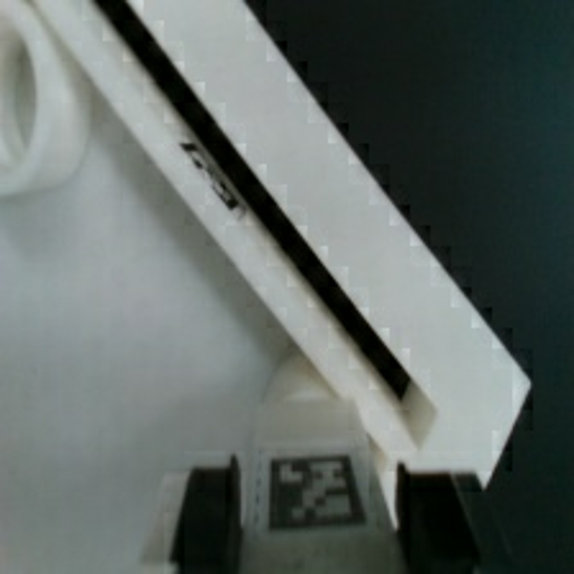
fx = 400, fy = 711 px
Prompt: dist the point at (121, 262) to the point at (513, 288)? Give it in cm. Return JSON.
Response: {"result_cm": 14.2}

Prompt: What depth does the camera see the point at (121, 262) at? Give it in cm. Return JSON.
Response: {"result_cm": 15.1}

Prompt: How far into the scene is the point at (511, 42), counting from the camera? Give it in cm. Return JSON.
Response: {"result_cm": 13.9}

